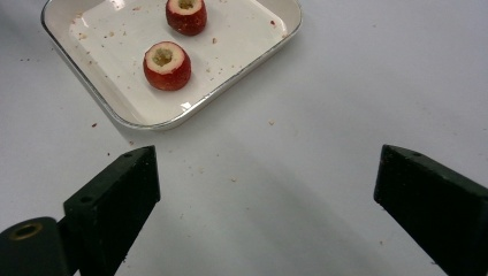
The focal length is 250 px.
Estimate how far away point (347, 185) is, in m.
0.146
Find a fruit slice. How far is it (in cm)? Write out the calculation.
Position in the image: (167, 66)
Opposite edges: (166, 41), (166, 90)
Apparent span = 90 - 41 = 49 px
Physical span: about 3.1 cm
Distance from the camera = focal length * physical span / apparent span = 250 * 3.1 / 49 = 15.8 cm
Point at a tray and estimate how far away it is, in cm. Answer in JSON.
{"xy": [104, 32], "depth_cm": 19.2}
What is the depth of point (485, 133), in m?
0.159
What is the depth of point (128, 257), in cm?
13.1
